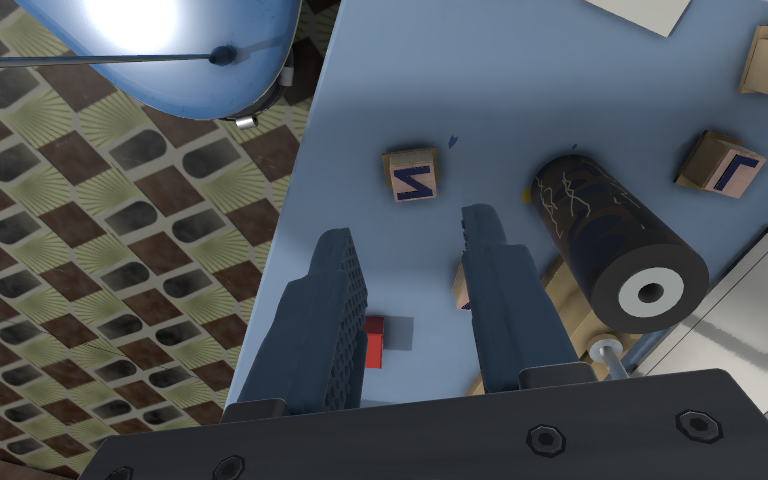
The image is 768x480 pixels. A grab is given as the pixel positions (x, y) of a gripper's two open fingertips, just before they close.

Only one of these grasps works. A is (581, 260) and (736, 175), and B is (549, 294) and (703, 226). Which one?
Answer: B

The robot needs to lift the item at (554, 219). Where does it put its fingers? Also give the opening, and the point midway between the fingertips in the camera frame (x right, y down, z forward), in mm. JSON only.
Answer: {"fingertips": [[551, 291], [688, 204]], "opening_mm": 63, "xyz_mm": [98, 4, 188]}

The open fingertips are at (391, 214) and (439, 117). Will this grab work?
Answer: Yes

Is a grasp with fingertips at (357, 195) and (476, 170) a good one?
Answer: Yes

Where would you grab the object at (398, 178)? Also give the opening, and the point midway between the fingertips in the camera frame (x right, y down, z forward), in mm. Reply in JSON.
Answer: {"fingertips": [[406, 130], [415, 205]], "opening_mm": 43, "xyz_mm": [15, -38, 242]}

